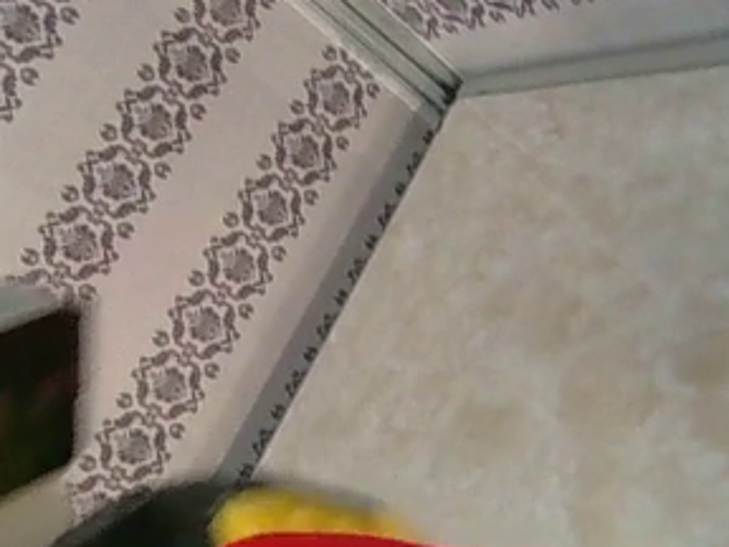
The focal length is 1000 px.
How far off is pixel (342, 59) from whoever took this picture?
roughly 91.0 centimeters
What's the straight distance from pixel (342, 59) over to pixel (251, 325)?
roughly 25.6 centimeters
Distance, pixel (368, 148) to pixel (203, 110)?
roughly 17.0 centimeters
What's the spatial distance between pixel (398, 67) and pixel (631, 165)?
roughly 30.8 centimeters
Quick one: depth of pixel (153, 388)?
roughly 83.3 centimeters
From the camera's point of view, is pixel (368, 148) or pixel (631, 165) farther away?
pixel (368, 148)
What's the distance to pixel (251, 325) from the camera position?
roughly 88.0 centimeters
